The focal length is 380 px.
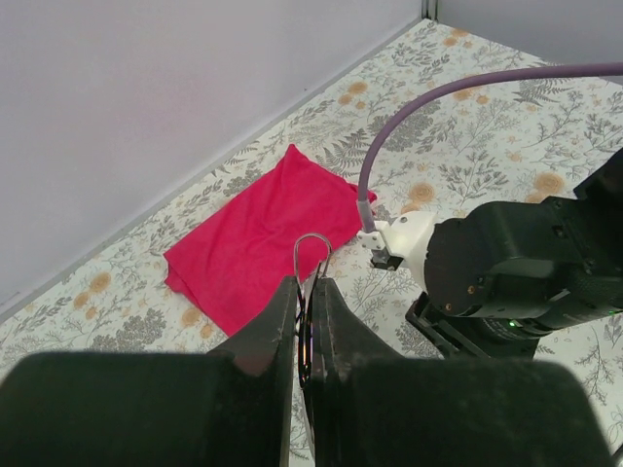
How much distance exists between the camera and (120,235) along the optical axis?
27.62 inches

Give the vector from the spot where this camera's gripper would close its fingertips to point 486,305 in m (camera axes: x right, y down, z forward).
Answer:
(0.096, 0.017, 0.051)

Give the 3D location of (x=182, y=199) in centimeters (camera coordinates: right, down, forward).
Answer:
(-24.8, -7.3, 71.3)

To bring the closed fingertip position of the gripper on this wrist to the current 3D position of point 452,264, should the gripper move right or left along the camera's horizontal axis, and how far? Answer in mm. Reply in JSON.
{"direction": "right", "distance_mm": 82}

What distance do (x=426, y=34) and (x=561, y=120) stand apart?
0.362 m

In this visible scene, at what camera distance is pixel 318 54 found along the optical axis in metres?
0.774

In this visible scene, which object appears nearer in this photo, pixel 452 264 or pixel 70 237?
pixel 452 264

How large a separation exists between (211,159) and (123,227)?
0.212 m

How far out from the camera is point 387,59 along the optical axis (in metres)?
0.800

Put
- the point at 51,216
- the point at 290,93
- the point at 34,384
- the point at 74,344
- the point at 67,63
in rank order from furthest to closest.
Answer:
the point at 290,93 → the point at 51,216 → the point at 74,344 → the point at 67,63 → the point at 34,384

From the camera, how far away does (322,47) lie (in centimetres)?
76.8

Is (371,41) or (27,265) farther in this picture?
(371,41)

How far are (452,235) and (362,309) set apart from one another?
0.317 metres

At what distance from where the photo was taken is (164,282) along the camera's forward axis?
2.022ft

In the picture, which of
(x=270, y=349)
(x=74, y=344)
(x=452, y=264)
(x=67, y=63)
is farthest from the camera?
(x=74, y=344)

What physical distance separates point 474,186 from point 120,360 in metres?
0.615

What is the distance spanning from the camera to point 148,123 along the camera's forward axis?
0.639m

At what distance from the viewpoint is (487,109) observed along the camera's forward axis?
25.98 inches

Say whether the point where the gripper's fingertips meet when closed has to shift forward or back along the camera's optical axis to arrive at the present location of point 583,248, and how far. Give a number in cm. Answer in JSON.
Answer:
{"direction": "forward", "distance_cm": 4.5}

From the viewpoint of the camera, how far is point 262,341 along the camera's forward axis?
0.273ft

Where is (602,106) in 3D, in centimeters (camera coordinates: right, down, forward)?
(46.8, -21.5, 60.7)

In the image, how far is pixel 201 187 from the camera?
0.720 m

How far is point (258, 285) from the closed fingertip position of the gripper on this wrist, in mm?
411

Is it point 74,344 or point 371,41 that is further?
point 371,41

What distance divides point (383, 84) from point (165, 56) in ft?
1.345

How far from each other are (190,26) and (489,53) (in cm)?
56.1

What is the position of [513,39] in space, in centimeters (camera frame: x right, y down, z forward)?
(40.5, -40.5, 75.8)
